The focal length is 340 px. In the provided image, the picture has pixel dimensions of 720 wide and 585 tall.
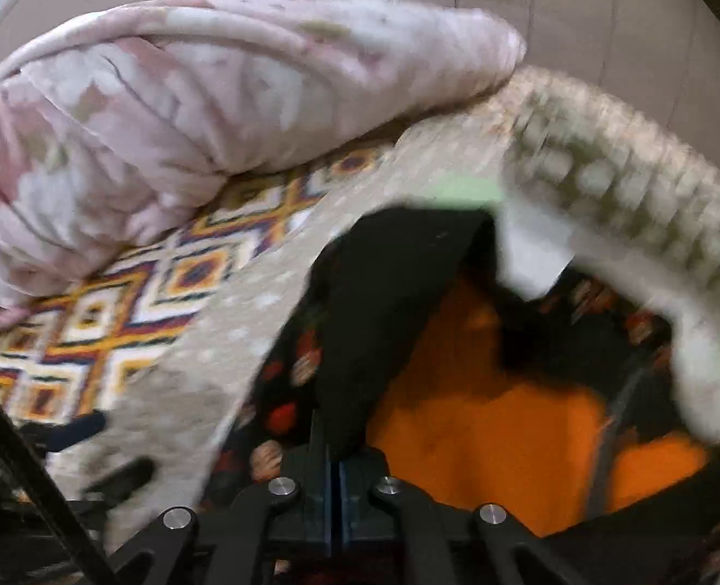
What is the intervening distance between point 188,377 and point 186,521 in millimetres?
169

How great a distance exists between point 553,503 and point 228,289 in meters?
0.284

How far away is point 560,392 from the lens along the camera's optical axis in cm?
19.9

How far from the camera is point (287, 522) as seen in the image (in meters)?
0.066

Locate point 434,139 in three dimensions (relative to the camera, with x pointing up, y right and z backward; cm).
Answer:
(21.9, 10.9, -43.3)

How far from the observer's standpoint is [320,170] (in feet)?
1.257

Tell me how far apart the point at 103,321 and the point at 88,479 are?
0.146 metres

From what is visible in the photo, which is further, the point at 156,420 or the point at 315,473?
the point at 156,420

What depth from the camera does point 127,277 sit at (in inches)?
10.64

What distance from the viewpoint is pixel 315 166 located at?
390 millimetres

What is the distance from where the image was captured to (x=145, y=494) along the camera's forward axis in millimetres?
152

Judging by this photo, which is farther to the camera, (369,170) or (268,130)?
(369,170)

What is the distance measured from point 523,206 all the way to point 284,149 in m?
0.287

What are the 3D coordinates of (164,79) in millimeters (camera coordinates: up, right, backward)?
(195, -162, -212)

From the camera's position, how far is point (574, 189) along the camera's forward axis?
0.306m

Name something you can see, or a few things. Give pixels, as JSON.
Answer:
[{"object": "black floral garment", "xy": [376, 305]}]

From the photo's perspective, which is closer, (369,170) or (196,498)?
(196,498)

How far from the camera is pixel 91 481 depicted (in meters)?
0.147
